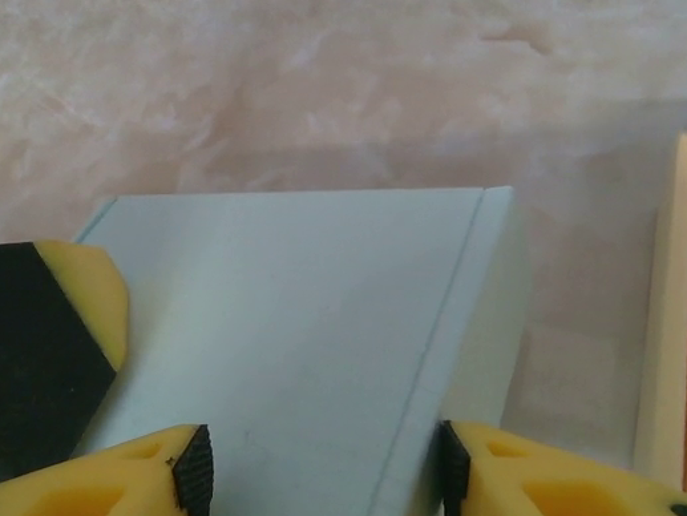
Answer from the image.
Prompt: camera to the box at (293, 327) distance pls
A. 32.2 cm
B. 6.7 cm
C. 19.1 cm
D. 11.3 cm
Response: D

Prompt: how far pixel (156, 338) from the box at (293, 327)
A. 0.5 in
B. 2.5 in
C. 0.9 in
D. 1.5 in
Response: D

